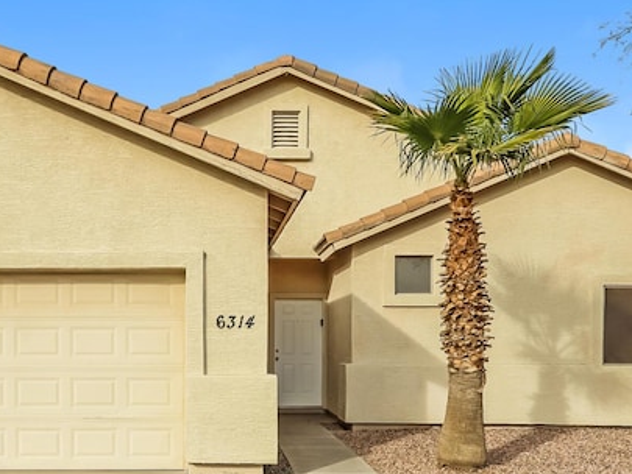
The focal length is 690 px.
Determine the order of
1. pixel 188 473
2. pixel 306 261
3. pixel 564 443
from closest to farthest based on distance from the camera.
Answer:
pixel 188 473
pixel 564 443
pixel 306 261

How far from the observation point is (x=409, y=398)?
451 inches

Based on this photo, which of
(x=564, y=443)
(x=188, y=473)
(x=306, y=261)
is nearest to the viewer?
(x=188, y=473)

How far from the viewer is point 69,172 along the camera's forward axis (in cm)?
760

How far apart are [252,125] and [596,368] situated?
814 centimetres

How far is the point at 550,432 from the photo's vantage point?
11.3 meters

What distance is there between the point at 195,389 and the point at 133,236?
188 centimetres

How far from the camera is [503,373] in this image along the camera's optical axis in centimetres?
1165

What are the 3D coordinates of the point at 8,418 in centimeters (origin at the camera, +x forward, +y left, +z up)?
(747, 361, -213)

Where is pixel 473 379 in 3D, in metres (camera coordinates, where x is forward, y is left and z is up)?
(8.48, -1.82, -1.73)

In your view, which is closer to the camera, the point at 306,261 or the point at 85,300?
the point at 85,300

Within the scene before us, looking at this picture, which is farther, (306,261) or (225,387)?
(306,261)

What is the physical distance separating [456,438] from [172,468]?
345cm

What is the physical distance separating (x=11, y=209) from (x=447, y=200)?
22.5 feet

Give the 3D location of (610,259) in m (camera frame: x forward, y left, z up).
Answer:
(12.09, -4.67, -0.43)

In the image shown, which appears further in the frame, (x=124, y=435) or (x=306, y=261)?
(x=306, y=261)

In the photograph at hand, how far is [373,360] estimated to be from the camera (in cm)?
1145

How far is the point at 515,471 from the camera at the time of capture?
28.0 feet

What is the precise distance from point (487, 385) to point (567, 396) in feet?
4.06

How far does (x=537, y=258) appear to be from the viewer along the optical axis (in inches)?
471

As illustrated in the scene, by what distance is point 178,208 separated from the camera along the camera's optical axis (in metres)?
7.80

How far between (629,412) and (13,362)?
9.68m

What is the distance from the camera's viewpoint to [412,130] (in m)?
8.54
